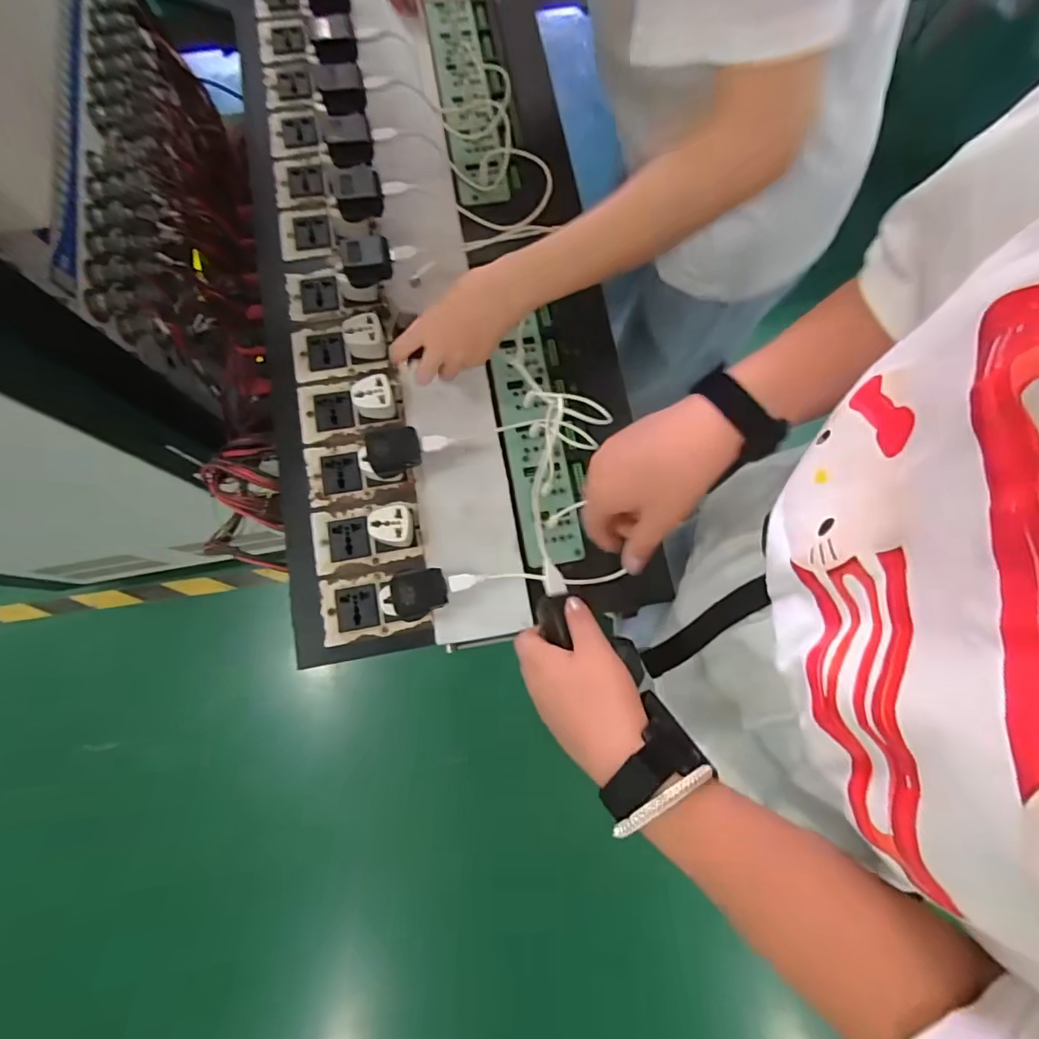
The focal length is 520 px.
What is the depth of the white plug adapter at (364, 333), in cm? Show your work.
Edge pixels: (365, 312), (364, 361)
Actual size ≈ 5.1 cm
Size in the image = √((365 - 364)² + (361 - 312)²) = 49 px
Distance = focal length × actual size / size in the image = 520 × 5.1 / 49 = 54.1 cm
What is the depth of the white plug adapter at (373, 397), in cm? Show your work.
Edge pixels: (375, 373), (375, 420)
Actual size ≈ 4.8 cm
Size in the image = 420 - 373 = 47 px
Distance = focal length × actual size / size in the image = 520 × 4.8 / 47 = 53.1 cm
